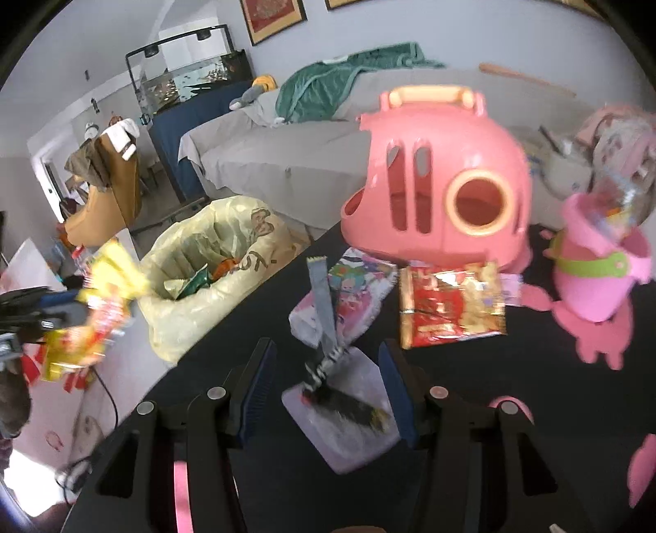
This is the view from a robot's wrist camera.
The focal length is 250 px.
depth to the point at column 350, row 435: 14.6 cm.
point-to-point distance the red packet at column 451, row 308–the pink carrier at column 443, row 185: 9.6 cm.
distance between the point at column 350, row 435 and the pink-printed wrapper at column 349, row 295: 12.3 cm.
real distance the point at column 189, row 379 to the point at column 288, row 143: 110.1 cm.
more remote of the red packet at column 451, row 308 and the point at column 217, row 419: The red packet at column 451, row 308.
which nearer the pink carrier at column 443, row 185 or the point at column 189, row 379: The pink carrier at column 443, row 185.
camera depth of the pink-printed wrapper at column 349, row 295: 23.0 cm.
